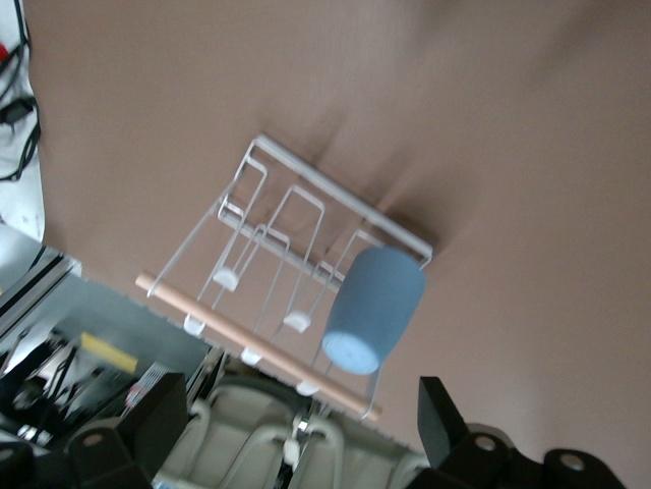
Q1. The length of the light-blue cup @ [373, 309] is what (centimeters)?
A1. approximately 12 centimetres

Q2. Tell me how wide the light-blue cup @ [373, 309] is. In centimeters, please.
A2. approximately 7 centimetres

